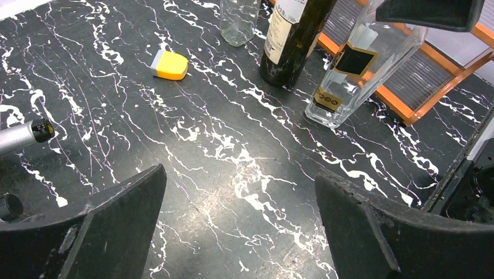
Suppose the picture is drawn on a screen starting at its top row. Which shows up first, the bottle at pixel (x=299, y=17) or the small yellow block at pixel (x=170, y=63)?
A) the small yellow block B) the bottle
B) the bottle
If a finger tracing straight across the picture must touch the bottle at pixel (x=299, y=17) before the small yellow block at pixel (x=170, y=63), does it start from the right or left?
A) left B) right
B) right
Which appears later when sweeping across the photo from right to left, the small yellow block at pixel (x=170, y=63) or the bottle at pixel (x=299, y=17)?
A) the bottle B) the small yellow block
B) the small yellow block
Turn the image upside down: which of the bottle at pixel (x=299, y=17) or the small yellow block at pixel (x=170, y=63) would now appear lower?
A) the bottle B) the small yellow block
A) the bottle
